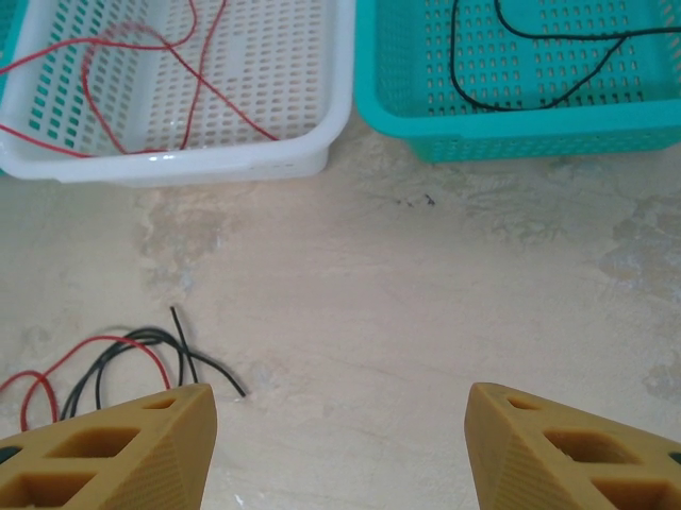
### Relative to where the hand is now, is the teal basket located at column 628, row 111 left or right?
right

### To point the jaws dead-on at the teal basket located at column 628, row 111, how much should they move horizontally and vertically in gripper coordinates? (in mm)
right: 153 mm; up: 40 mm

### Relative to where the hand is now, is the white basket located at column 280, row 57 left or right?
left

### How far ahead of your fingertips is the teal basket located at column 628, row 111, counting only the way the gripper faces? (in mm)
167 mm

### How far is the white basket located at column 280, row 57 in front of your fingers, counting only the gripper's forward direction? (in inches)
14.7 in

